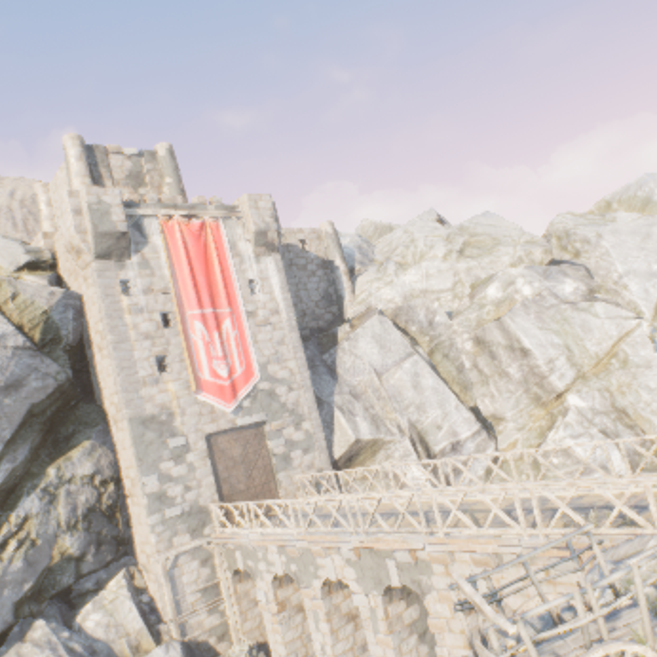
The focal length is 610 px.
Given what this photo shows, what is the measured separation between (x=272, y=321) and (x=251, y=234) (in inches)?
170

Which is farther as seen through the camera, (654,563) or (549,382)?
(549,382)

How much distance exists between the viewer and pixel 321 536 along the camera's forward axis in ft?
61.9

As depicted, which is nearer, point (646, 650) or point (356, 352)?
point (646, 650)

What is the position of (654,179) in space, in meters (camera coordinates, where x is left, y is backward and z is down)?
(-19.08, -34.55, -8.69)

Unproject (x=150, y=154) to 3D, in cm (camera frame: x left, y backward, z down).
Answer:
(952, -3362, -940)

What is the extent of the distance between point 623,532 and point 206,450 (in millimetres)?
17966

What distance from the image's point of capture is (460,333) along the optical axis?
3459cm

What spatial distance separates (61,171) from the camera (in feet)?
109

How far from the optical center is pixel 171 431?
25.0m

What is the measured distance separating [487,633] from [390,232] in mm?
39366

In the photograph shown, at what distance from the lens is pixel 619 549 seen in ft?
36.2

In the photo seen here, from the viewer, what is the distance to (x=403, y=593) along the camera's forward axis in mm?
17994

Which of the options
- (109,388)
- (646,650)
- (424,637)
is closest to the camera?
(646,650)

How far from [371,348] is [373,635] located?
17.5 metres

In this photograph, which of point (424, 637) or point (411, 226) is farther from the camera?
point (411, 226)

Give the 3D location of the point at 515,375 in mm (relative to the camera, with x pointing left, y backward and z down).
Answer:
(-9989, -31688, 2483)

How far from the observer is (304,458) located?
1122 inches

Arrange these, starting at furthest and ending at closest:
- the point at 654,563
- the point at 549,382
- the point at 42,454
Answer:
the point at 549,382 → the point at 42,454 → the point at 654,563

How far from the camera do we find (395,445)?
101 ft

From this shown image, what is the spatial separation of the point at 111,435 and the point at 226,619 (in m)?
8.77

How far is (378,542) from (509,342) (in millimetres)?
18177

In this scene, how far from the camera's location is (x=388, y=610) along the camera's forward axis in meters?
17.5
